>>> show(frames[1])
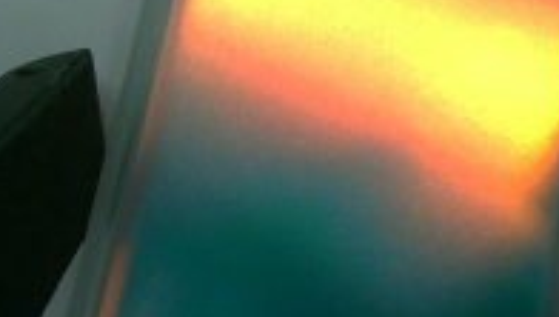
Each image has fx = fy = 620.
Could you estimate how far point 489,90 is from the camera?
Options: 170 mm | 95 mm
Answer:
95 mm
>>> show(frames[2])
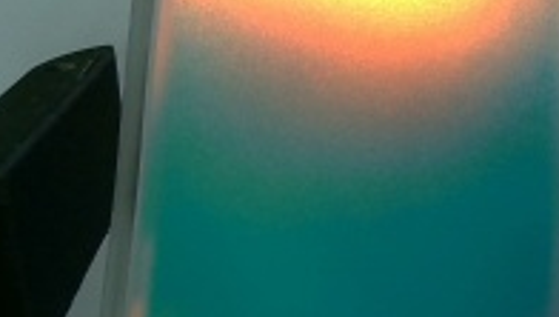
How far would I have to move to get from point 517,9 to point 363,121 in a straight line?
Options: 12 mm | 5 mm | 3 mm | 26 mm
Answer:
26 mm
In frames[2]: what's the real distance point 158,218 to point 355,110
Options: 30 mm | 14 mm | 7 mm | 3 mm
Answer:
30 mm
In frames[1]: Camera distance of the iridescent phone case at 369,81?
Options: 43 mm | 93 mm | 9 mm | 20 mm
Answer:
93 mm
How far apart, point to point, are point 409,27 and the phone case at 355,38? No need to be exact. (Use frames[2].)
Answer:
8 mm
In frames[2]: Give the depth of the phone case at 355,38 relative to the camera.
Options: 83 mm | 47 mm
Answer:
83 mm
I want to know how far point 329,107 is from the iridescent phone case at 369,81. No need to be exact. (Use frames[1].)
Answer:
7 mm
